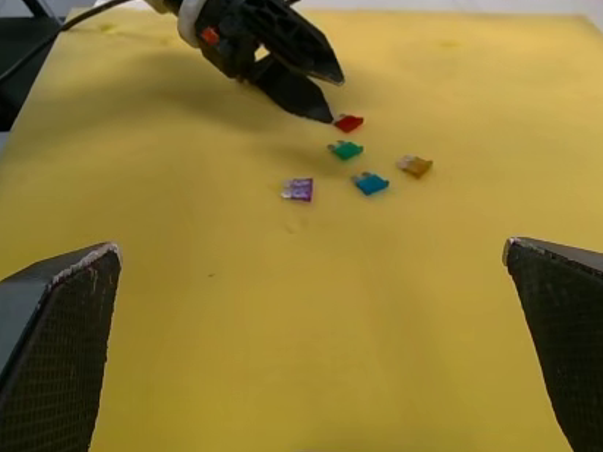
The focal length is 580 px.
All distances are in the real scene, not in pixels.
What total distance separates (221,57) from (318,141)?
3.65 inches

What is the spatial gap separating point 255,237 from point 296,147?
9.6 centimetres

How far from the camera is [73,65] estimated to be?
460 millimetres

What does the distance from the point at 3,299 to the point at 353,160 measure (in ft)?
1.13

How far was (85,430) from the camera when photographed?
83 mm

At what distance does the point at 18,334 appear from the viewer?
0.07 meters

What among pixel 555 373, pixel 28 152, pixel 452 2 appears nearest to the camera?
pixel 555 373

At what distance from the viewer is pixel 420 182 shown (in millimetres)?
394

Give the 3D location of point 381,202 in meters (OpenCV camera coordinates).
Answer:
(0.050, -0.015, 0.374)

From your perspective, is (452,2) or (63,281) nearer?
(63,281)

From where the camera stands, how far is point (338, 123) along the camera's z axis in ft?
1.42

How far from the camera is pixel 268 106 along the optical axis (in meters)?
0.44

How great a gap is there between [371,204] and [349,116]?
9.9 cm

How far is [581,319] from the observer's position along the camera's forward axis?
0.277ft

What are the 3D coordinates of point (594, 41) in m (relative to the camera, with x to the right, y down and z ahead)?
(0.305, -0.192, 0.611)

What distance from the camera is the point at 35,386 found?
2.58 inches

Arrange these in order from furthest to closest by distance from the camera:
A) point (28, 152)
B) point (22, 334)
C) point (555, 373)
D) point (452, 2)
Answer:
point (452, 2) > point (28, 152) > point (555, 373) > point (22, 334)

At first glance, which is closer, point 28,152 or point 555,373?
point 555,373

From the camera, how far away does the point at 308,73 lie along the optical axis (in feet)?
1.32

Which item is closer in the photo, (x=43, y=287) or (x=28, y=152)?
(x=43, y=287)

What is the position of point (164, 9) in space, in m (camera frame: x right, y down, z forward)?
(-0.104, -0.165, 0.427)

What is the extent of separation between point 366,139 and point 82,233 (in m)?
0.21

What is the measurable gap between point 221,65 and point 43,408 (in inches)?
14.94
